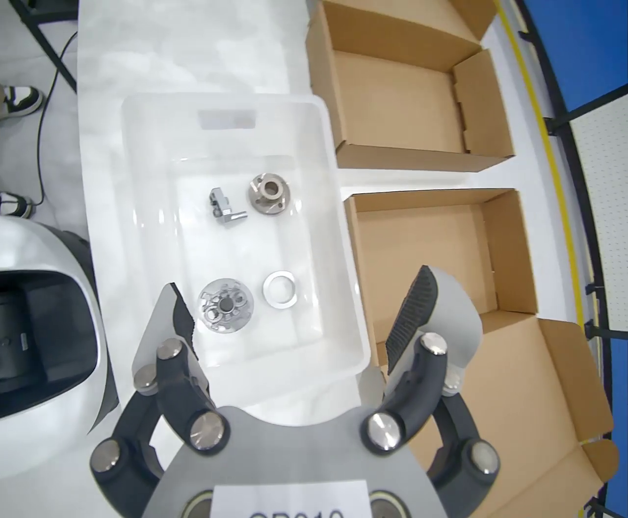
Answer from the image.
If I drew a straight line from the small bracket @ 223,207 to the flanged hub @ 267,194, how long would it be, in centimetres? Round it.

6 centimetres

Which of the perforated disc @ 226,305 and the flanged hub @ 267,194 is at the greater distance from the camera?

The flanged hub

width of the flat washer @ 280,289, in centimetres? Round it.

4 centimetres

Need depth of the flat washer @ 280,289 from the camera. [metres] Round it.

0.32 metres

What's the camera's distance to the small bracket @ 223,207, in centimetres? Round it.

29 centimetres

